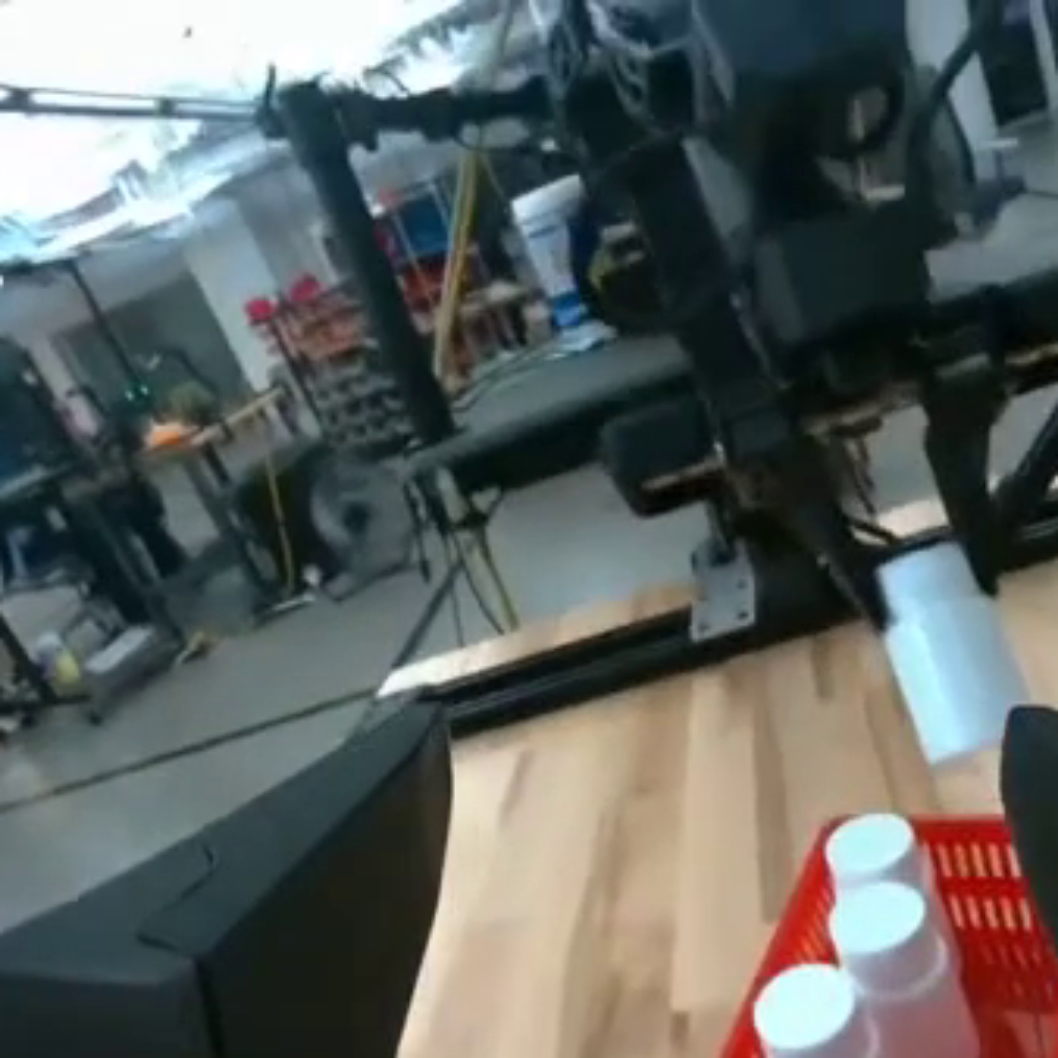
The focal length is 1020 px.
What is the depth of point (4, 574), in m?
3.662
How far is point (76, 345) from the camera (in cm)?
446.4
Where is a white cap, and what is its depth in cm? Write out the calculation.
Position in the image: (890, 943)
Edge pixels: (866, 887), (907, 989)
Span in pixels = √((907 - 866)² + (989 - 887)²) = 110 px
Real span ≈ 3.7 cm
Depth = focal length · real span / span in pixels = 1020 · 3.7 / 110 = 34.3 cm
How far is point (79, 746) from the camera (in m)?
3.535
